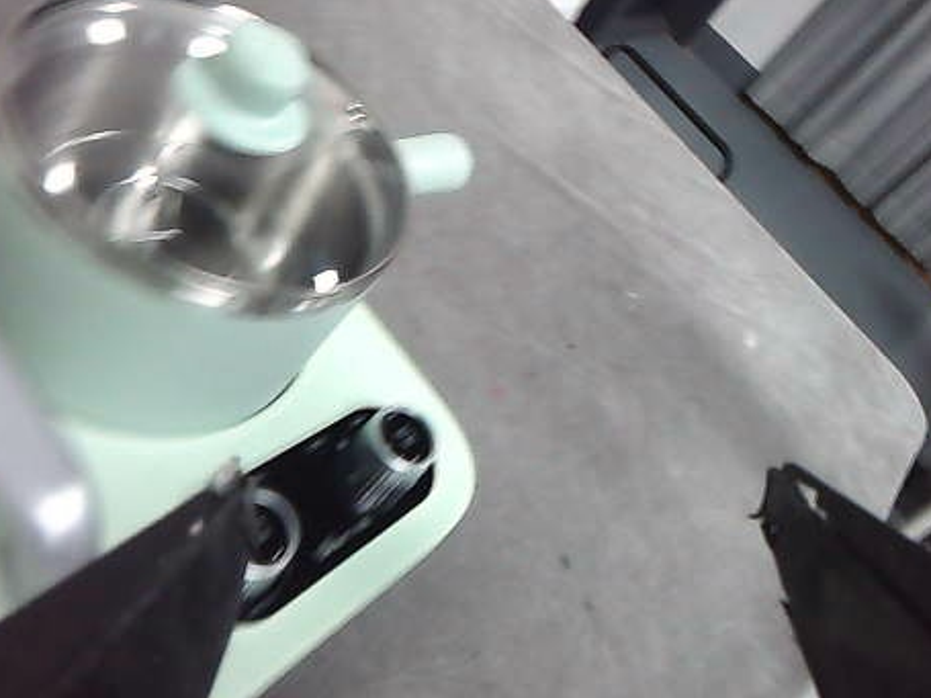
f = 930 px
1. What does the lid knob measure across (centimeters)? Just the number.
4.5
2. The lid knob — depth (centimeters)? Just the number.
32.7
